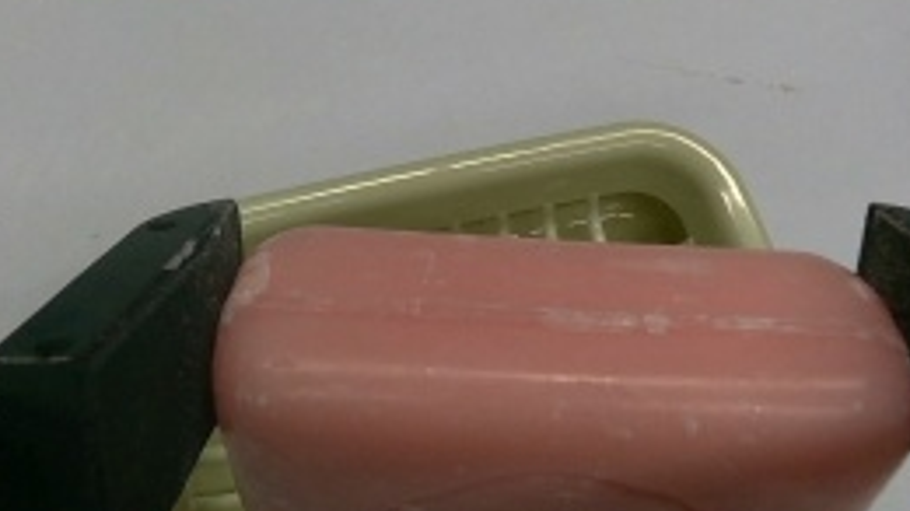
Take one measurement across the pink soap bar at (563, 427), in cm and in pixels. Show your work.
True size ≈ 6.8 cm
Endpoints: (220, 409), (908, 446)
Apparent size = √((908 - 220)² + (446 - 409)²) = 689 px
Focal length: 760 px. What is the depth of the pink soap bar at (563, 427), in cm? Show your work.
Depth = focal length · true size / apparent size = 760 · 6.8 / 689 = 7.5 cm
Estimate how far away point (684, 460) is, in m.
0.072
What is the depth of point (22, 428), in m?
0.063
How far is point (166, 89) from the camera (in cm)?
19.3
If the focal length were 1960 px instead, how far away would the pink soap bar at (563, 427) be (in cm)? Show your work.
Depth = focal length · true size / apparent size = 1960 · 6.8 / 689 = 19.3 cm
